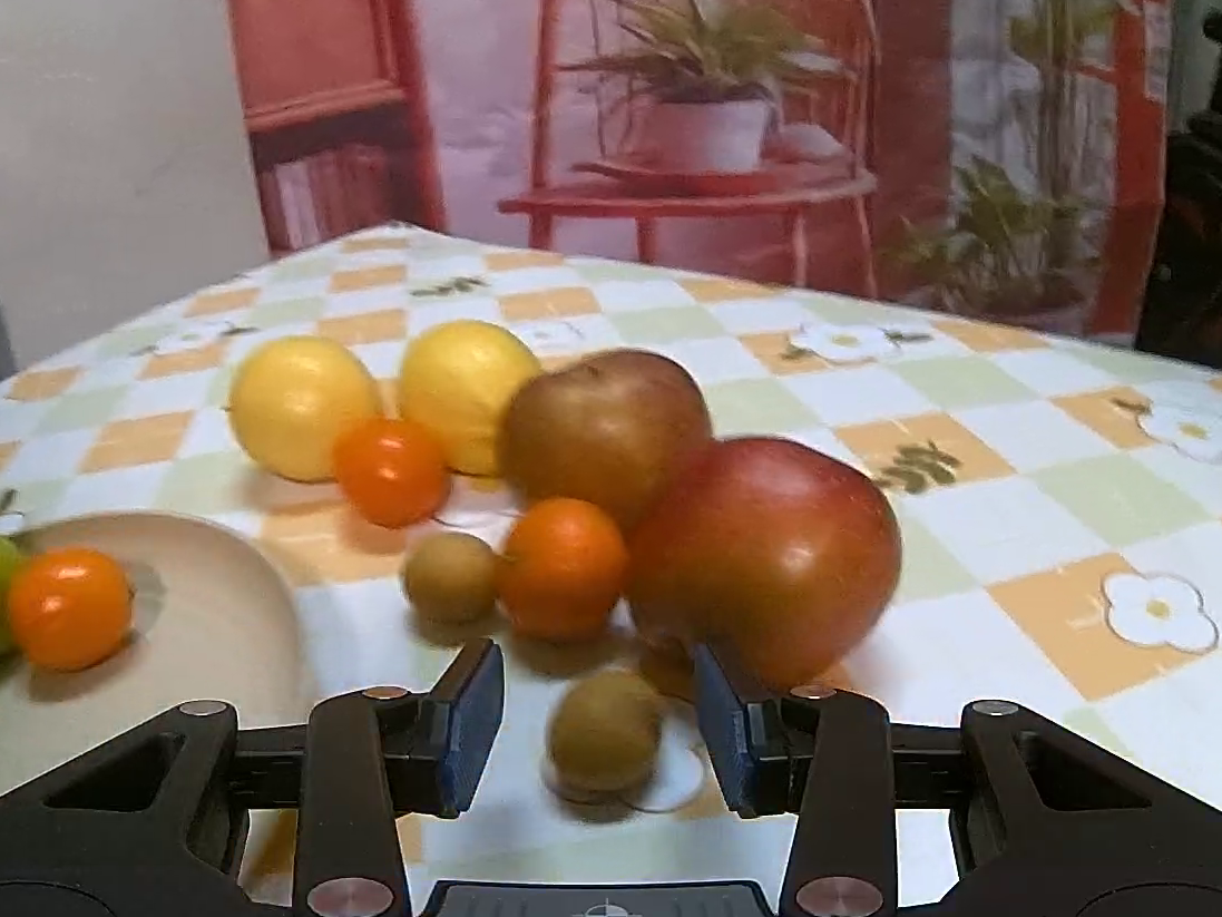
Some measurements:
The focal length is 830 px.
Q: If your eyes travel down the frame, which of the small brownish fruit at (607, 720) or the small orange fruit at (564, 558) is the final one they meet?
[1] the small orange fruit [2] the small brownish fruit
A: 2
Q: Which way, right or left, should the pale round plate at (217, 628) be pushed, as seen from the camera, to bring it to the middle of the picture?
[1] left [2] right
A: 2
